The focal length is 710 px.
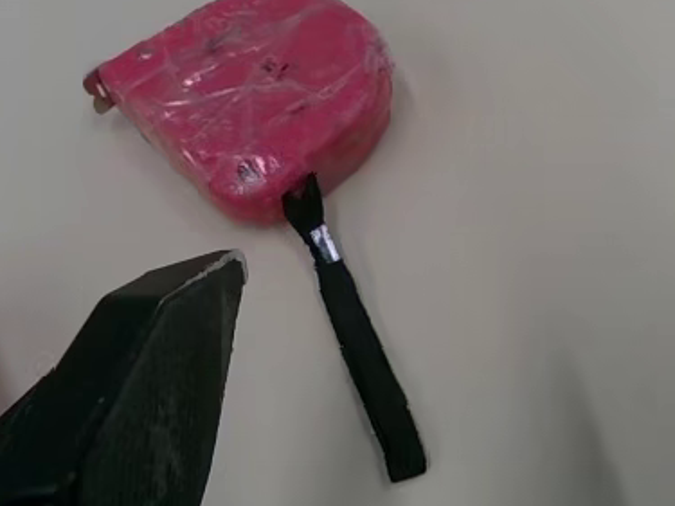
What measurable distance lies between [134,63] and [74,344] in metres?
0.118

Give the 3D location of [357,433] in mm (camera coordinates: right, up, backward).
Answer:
(4, -35, -141)

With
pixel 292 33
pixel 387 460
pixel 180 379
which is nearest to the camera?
pixel 180 379

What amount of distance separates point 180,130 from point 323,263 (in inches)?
1.77

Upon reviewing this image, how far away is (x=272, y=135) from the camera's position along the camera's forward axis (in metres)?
0.159

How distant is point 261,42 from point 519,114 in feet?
0.216

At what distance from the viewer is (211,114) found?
6.45 inches

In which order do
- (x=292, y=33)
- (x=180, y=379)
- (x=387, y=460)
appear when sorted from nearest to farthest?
1. (x=180, y=379)
2. (x=387, y=460)
3. (x=292, y=33)

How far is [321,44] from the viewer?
16.8 cm

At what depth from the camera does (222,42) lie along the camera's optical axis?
17.3 cm

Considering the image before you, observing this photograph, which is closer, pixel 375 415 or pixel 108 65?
pixel 375 415

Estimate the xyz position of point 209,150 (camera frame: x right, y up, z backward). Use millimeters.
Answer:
(-28, 23, -161)

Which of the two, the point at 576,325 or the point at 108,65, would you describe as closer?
the point at 576,325

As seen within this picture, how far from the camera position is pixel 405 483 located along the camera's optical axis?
0.446 ft

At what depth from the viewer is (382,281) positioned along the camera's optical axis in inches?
6.16

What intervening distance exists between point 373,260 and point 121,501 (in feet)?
0.323

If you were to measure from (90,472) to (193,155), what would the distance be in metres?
0.108

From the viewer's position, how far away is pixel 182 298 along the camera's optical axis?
0.083 metres

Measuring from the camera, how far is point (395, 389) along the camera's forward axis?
14.3 cm

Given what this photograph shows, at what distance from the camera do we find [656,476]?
0.126 m

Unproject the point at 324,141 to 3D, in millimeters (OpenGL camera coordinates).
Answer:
(-2, 25, -157)
